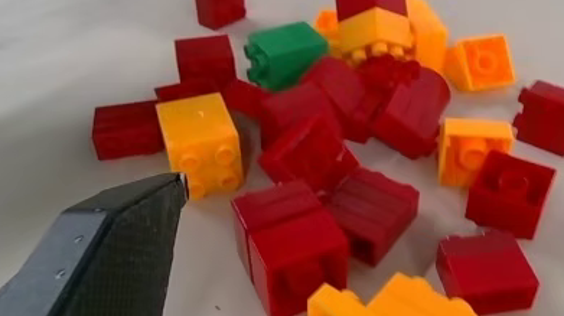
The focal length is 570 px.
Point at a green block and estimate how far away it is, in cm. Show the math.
Location: (283, 52)
Opposite edges: (252, 64), (326, 47)
Size in the image = √((326 - 252)² + (64 - 47)²) = 76 px
Physical size ≈ 4.3 cm
Depth = focal length · physical size / size in the image = 570 · 4.3 / 76 = 32.2 cm
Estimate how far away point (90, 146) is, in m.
0.285
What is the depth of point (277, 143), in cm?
24.9
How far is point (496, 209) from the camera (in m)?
0.239
